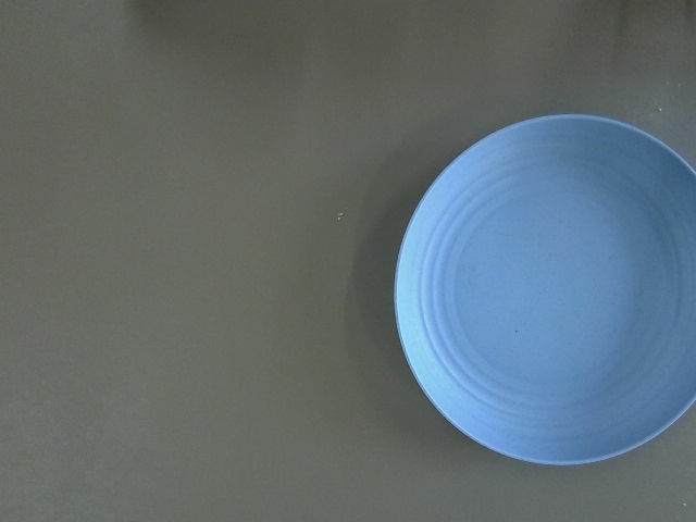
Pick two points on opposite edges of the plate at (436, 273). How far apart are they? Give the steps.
Real span ≈ 22.4 cm
Edge pixels: (545, 116), (545, 463)
Apparent span = 463 − 116 = 347 px
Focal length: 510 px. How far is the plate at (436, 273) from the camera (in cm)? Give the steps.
Depth = focal length × real span / apparent span = 510 × 22.4 / 347 = 32.9 cm
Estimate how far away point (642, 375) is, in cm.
34.9
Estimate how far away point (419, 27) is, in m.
0.337
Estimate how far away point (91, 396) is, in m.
0.337
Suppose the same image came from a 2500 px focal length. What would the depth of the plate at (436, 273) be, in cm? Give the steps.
Depth = focal length × real span / apparent span = 2500 × 22.4 / 347 = 161.4 cm
